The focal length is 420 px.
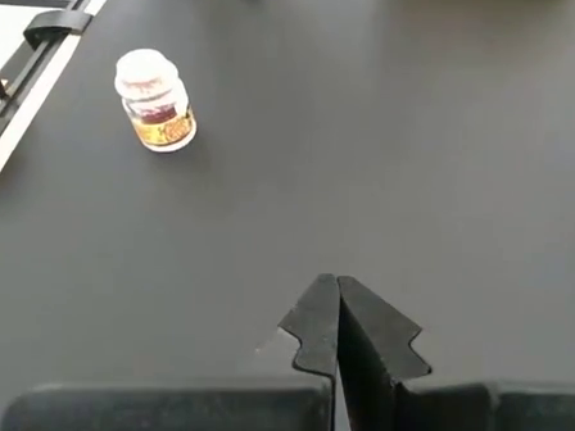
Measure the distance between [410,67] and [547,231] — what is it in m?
0.17

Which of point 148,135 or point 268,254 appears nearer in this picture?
point 268,254

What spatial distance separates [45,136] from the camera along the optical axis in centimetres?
31.0

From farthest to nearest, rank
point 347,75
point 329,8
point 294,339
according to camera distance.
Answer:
point 329,8 > point 347,75 > point 294,339

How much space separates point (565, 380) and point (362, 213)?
0.14 meters

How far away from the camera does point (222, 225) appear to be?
0.854ft

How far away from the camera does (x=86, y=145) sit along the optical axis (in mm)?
303

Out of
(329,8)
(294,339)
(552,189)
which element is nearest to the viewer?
(294,339)

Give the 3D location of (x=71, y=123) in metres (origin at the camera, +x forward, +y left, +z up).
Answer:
(0.316, 0.163, 0.069)

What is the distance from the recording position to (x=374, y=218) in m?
0.26

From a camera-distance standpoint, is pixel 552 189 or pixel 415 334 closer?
pixel 415 334

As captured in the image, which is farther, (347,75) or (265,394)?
(347,75)

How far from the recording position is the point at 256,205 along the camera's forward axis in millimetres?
267

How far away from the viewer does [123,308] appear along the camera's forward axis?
234 mm

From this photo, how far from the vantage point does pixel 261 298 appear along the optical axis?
233mm

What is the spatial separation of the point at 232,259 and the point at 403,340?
0.611 ft

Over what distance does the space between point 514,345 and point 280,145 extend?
189mm

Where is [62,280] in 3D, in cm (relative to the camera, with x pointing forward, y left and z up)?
(24.6, 13.2, -3.8)

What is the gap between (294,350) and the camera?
0.06 metres

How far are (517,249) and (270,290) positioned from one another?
0.15 metres

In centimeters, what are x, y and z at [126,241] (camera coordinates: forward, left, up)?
(25.7, 9.9, -1.6)

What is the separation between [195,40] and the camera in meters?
0.36

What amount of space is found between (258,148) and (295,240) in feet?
0.26
